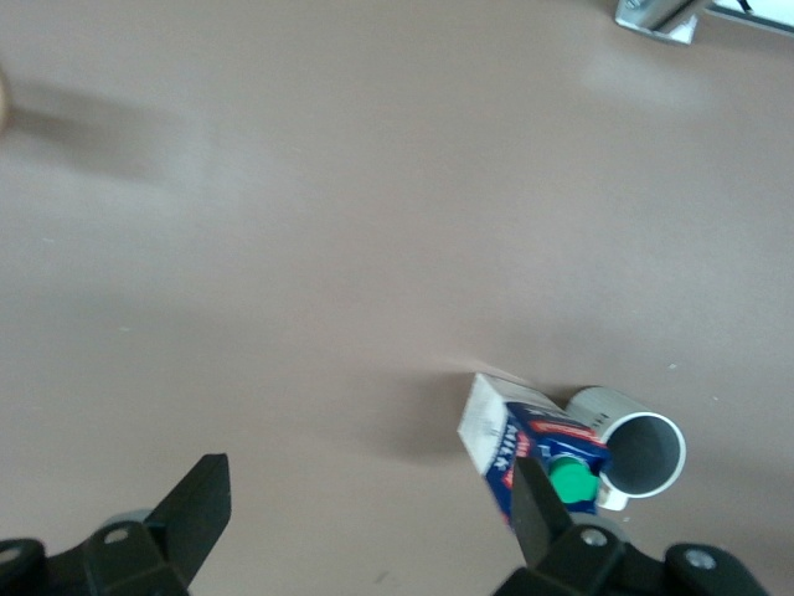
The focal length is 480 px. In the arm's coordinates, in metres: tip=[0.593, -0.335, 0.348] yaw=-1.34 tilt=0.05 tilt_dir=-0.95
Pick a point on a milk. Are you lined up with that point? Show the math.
Milk: pixel (526, 442)
Where the gripper would land: (377, 338)
Offset right in the picture ≈ 0.113 m
Offset up in the picture ≈ -0.060 m
Picture right, in the arm's axes = (cos(yaw), sin(yaw)) = (cos(-1.34), sin(-1.34)) = (0.229, -0.973)
Picture up, in the arm's axes = (-sin(yaw), cos(yaw)) = (0.973, 0.229)
Move = offset right × picture right + offset up × picture up = 0.113 × (0.229, -0.973) + (-0.060) × (0.973, 0.229) = (-0.033, -0.124) m
Target = tip + move = (0.593, -0.335) + (-0.033, -0.124) = (0.560, -0.459) m
Distance to move = √((-0.033)² + (-0.124)²) = 0.128 m
Lined up (within 0.02 m)? 0.128 ≥ 0.02, so no
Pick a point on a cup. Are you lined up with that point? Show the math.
Cup: pixel (637, 450)
Where the gripper would land: (377, 338)
Offset right in the picture ≈ 0.268 m
Offset up in the picture ≈ -0.119 m
Picture right, in the arm's axes = (cos(yaw), sin(yaw)) = (cos(-1.34), sin(-1.34)) = (0.229, -0.973)
Picture up, in the arm's axes = (-sin(yaw), cos(yaw)) = (0.973, 0.229)
Move = offset right × picture right + offset up × picture up = 0.268 × (0.229, -0.973) + (-0.119) × (0.973, 0.229) = (-0.054, -0.288) m
Target = tip + move = (0.593, -0.335) + (-0.054, -0.288) = (0.539, -0.623) m
Distance to move = √((-0.054)² + (-0.288)²) = 0.293 m
Lined up (within 0.02 m)? 0.293 ≥ 0.02, so no
